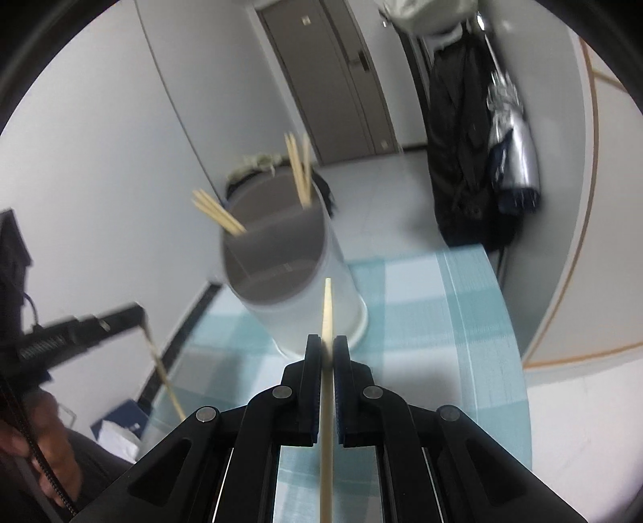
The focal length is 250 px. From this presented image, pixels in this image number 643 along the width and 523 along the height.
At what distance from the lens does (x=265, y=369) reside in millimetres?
275

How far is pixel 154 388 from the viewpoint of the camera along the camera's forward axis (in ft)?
2.685

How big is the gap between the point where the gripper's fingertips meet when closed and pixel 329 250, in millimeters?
92

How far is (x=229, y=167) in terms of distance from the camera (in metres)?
1.368

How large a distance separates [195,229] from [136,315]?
116.5 centimetres

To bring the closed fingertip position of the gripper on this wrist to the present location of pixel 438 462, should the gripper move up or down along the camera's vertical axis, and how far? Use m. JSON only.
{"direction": "down", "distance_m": 0.018}

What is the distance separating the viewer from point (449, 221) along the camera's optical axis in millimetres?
439

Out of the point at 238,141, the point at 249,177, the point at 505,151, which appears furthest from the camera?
the point at 238,141

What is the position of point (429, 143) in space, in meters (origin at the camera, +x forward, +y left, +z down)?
(0.363, -0.178, -0.238)

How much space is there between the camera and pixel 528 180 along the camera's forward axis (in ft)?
0.788

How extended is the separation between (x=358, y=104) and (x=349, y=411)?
250.3 centimetres

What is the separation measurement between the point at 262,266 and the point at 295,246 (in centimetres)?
4.2

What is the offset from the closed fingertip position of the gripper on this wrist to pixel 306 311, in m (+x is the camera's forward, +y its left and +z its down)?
(0.075, 0.019, -0.010)

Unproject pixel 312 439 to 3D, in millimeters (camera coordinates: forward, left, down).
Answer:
(65, 5, 50)

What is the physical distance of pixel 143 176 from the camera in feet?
2.715

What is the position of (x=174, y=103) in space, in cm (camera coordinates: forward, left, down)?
(90.4, 84.1, -95.8)

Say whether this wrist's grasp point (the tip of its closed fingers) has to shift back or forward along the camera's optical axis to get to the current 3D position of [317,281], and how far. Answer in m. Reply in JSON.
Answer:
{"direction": "forward", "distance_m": 0.066}

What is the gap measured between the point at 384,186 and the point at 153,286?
1523 mm

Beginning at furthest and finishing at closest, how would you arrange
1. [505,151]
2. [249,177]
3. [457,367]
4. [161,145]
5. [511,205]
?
1. [249,177]
2. [161,145]
3. [511,205]
4. [505,151]
5. [457,367]

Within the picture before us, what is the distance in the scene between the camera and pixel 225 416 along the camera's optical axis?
68 mm

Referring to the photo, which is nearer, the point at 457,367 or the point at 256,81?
the point at 457,367

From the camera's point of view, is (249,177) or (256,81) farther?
(256,81)

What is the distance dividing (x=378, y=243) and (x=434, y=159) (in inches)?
29.39

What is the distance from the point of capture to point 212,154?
1.225 m

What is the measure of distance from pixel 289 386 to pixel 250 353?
239 millimetres

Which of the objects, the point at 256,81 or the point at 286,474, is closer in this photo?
the point at 286,474

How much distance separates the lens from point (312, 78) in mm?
1802
